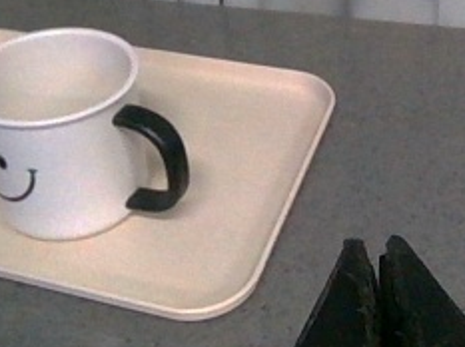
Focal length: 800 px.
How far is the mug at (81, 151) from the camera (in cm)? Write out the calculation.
Physical size ≈ 11.8 cm
Opposite edges: (39, 32), (108, 226)
Apparent size = √((108 - 39)² + (226 - 32)²) = 206 px
Depth = focal length · physical size / apparent size = 800 · 11.8 / 206 = 45.8 cm
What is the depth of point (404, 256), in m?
0.094
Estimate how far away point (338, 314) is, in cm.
8.2
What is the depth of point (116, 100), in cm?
40.3
